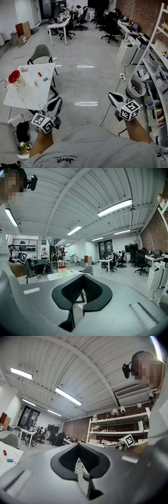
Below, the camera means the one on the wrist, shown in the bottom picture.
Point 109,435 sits 2.00 metres from the camera.
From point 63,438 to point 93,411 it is 2.79 metres.
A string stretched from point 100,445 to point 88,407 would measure 2.22 metres.
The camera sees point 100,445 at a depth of 1.42 metres.
